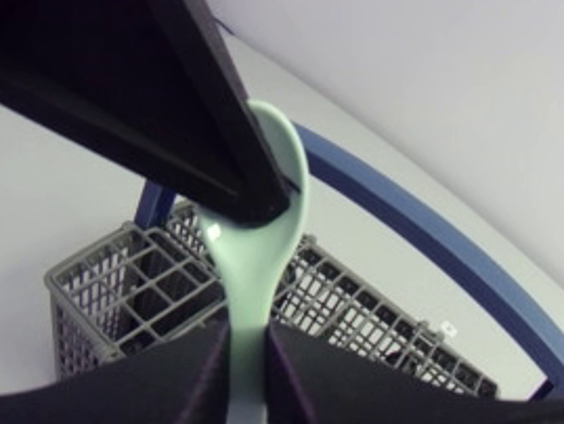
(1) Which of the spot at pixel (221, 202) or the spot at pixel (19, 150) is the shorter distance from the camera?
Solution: the spot at pixel (221, 202)
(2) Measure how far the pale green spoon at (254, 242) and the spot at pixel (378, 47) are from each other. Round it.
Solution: 71 cm
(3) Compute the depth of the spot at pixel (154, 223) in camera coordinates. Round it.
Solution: 26 cm
